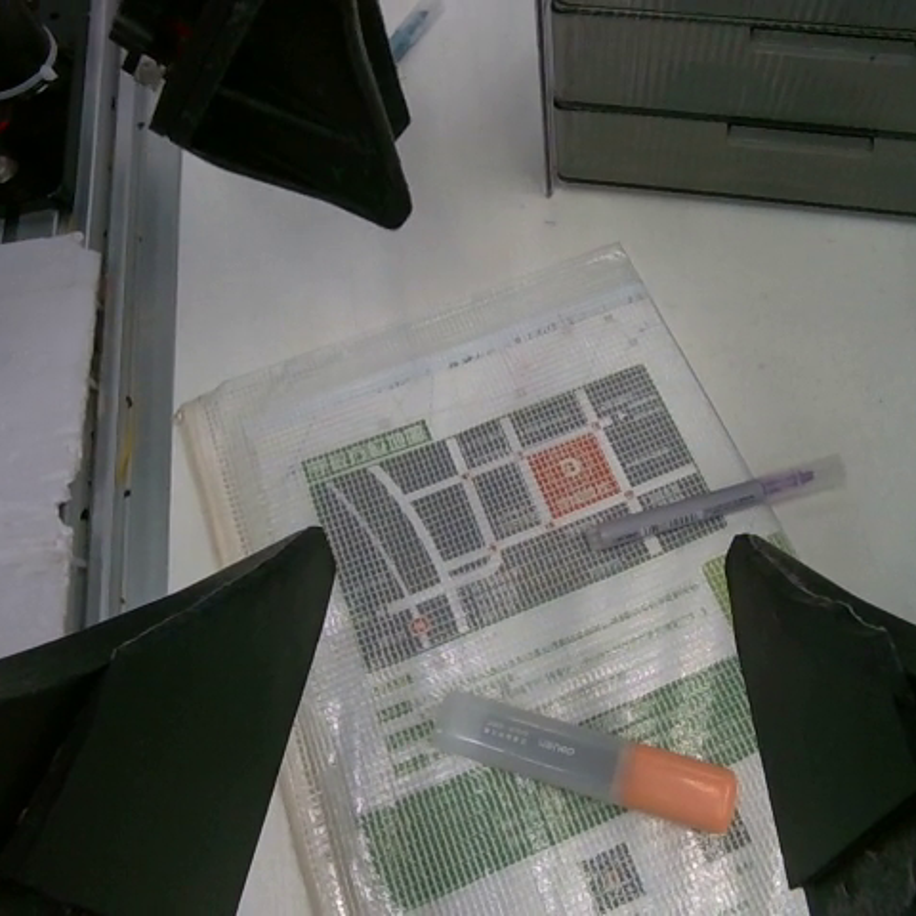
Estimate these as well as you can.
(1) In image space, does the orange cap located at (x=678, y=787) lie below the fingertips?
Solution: Yes
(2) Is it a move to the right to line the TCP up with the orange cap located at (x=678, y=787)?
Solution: Yes
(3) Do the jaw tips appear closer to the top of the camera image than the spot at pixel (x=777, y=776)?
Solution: Yes
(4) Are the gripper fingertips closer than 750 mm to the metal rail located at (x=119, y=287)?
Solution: Yes
